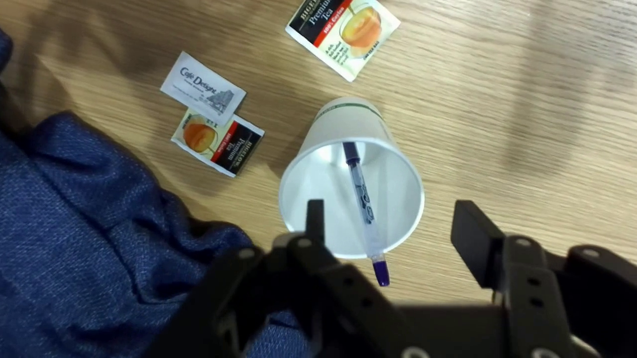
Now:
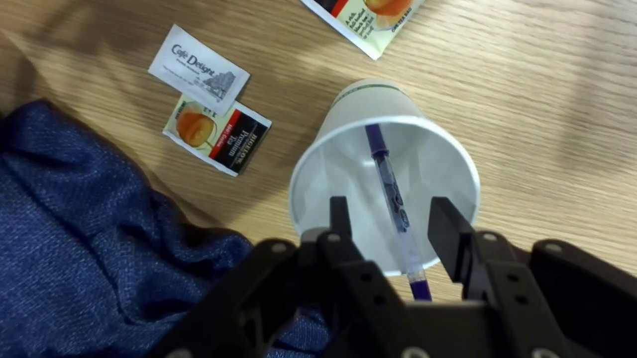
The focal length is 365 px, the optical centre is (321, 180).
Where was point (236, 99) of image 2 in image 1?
[234, 113]
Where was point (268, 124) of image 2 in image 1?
[262, 133]
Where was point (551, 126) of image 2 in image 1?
[497, 136]
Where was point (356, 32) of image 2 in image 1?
[334, 59]
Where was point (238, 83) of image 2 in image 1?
[236, 99]
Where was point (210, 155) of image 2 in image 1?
[212, 159]
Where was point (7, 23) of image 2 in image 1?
[40, 48]
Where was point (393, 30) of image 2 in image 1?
[364, 58]
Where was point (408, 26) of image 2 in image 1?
[377, 54]
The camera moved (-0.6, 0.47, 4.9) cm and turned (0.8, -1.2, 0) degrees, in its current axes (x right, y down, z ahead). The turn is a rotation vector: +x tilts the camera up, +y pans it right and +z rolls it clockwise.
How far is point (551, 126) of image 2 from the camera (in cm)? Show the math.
Same point in image 1: (497, 136)
Lens distortion: small
Corrected for the turn = (497, 136) rotated by (-0.8, 1.2, 0) degrees = (506, 141)
Disparity in x = 506 - 551 = -45 px
Pixels from centre = 506 - 321 = 185 px
Depth = (focal length * move right - pixels from centre * move ahead) / disparity = (365 * (-0.6) - 185 * 4.9) / (-45) = (-219 - 906.5) / (-45) = -1125.5 / (-45) = 25.0 cm
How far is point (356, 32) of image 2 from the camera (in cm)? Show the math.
Same point in image 1: (334, 59)
Lens distortion: small
Corrected for the turn = (334, 59) rotated by (-0.8, 1.2, 0) degrees = (342, 65)
Disparity in y = 65 - 32 = 33 px
Pixels from centre = 65 - 180 = -115 px
Depth = (focal length * move down - pixels from centre * move ahead) / disparity = (365 * 0.47 - (-115) * 4.9) / 33 = (171.55 - (-563.5)) / 33 = 735.05 / 33 = 22.3 cm
